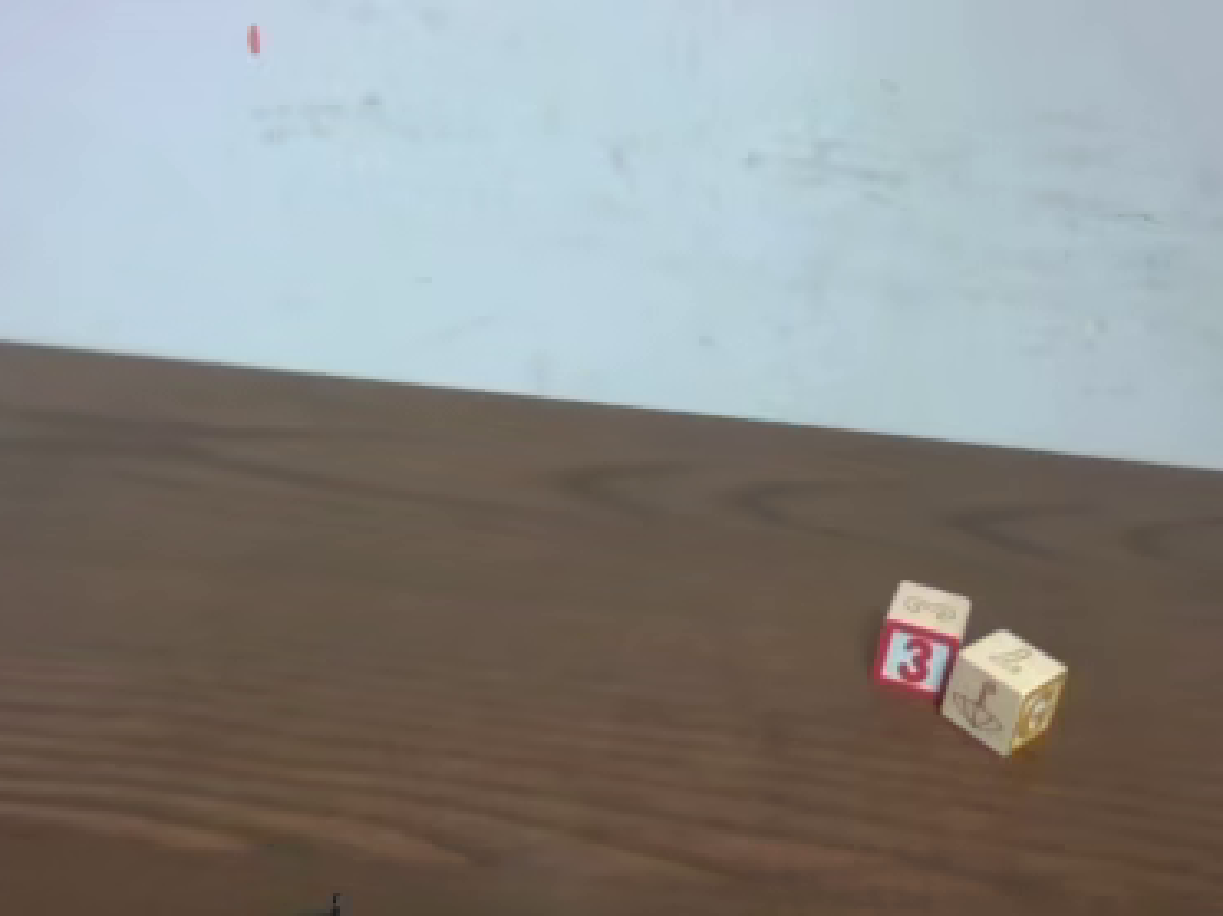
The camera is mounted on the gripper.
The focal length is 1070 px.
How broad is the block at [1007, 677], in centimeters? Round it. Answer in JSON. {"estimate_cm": 4}
